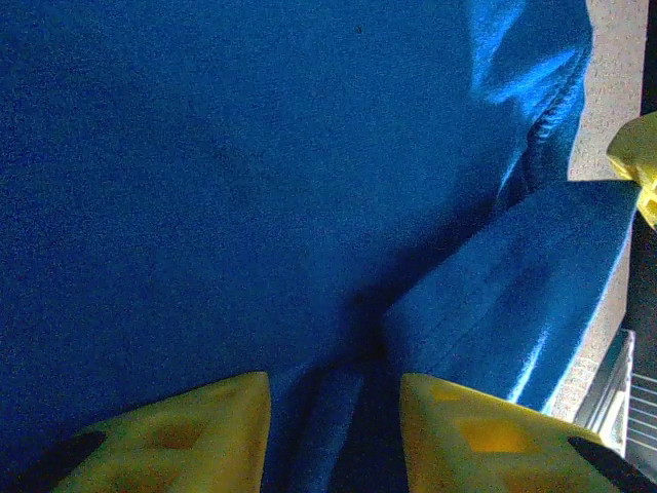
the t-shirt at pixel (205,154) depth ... 7.5 centimetres
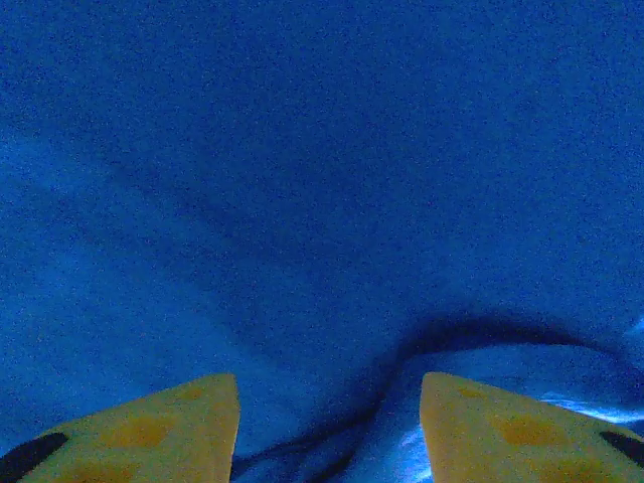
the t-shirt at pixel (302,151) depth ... 10.9 centimetres
